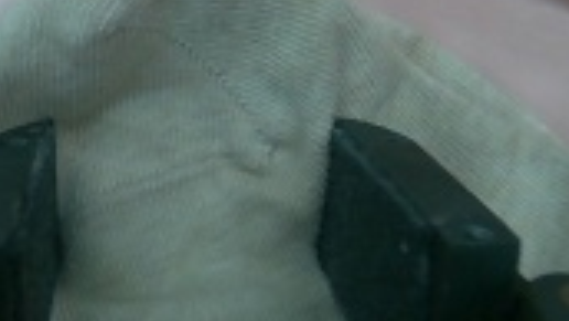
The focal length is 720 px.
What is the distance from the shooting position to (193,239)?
0.09 m

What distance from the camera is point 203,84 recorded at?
0.10m

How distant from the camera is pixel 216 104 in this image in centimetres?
9.6

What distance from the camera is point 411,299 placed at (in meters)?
0.08

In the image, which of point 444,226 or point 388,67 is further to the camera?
point 388,67

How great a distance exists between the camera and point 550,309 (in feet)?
0.24

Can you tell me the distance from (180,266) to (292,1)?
0.04 m

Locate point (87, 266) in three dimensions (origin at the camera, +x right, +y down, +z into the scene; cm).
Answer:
(-2.6, 1.4, 9.2)

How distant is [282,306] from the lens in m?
0.10

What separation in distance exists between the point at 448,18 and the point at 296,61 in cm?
4.0

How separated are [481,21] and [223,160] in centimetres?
5.6

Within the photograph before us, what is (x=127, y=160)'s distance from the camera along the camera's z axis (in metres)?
0.09

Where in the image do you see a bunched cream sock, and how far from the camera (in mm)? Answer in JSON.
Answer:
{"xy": [196, 292], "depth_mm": 93}

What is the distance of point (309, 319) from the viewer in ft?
0.31

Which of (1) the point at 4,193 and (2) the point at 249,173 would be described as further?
(2) the point at 249,173

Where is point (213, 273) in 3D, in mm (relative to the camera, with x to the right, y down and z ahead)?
(-9, 15, 94)

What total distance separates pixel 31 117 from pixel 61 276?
0.070 ft
